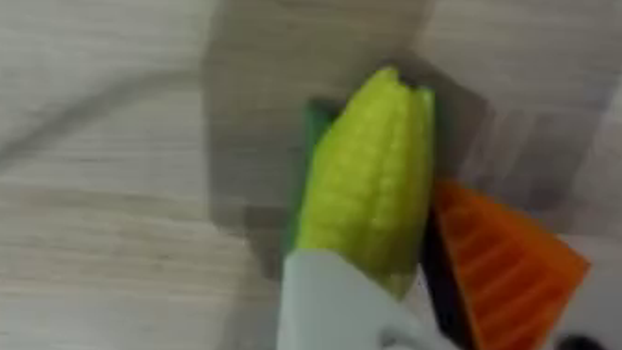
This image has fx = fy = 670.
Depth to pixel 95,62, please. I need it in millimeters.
Roughly 153 millimeters
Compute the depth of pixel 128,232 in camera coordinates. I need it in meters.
Roughly 0.182 meters
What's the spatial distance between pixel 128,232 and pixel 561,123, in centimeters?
Roughly 11.9 centimeters
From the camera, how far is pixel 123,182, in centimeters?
Roughly 17.3 centimeters
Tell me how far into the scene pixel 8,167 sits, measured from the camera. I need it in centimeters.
Roughly 16.5 centimeters
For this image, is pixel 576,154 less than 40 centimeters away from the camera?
Yes
